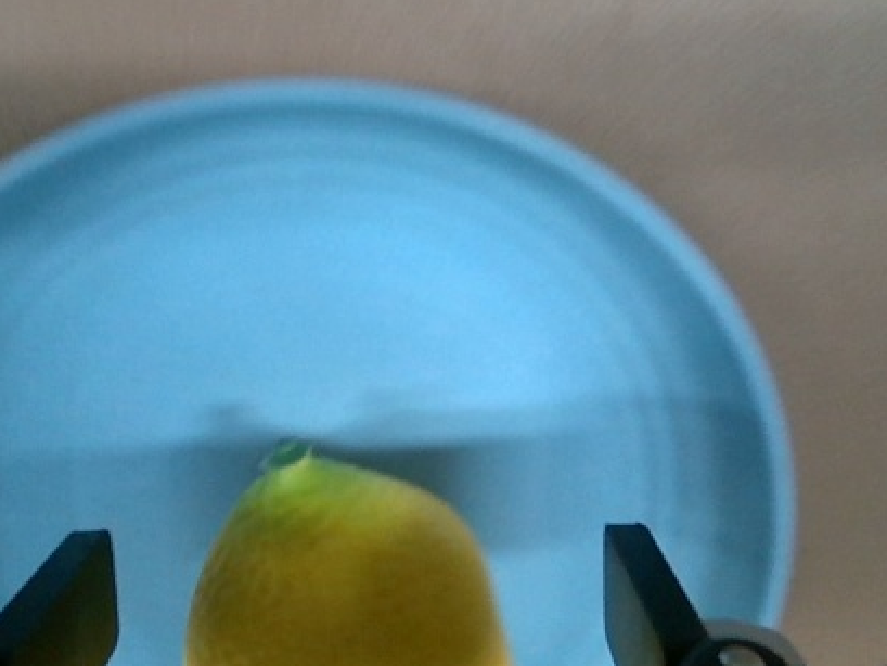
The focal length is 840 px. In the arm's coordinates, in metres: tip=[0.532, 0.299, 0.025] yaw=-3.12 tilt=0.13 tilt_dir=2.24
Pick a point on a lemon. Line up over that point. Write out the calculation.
Lemon: pixel (341, 612)
Going straight down, the gripper lands at: (362, 539)
Error right in the picture: about -0.004 m
Error up in the picture: about 0.003 m
Picture right, in the arm's axes = (cos(yaw), sin(yaw)) = (cos(-3.12), sin(-3.12)) = (-1.000, -0.022)
Picture up, in the arm's axes = (-sin(yaw), cos(yaw)) = (0.022, -1.000)
Move = error right * picture right + error up * picture up = -0.004 * (-1.000, -0.022) + 0.003 * (0.022, -1.000) = (0.004, -0.003) m
Target = tip + move = (0.532, 0.299) + (0.004, -0.003) = (0.536, 0.296) m
Length of the move = sqrt(0.004^2 + (-0.003)^2) = 0.005 m
Lined up before moving (within 0.02 m)? 0.005 < 0.02, so yes
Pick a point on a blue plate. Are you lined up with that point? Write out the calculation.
Blue plate: pixel (369, 274)
Going straight down, the gripper lands at: (362, 539)
Error right in the picture: about 0.003 m
Error up in the picture: about 0.047 m
Picture right, in the arm's axes = (cos(yaw), sin(yaw)) = (cos(-3.12), sin(-3.12)) = (-1.000, -0.022)
Picture up, in the arm's axes = (-sin(yaw), cos(yaw)) = (0.022, -1.000)
Move = error right * picture right + error up * picture up = 0.003 * (-1.000, -0.022) + 0.047 * (0.022, -1.000) = (-0.002, -0.047) m
Target = tip + move = (0.532, 0.299) + (-0.002, -0.047) = (0.530, 0.252) m
Length of the move = sqrt((-0.002)^2 + (-0.047)^2) = 0.047 m
Lined up (within 0.02 m)? 0.047 >= 0.02, so no
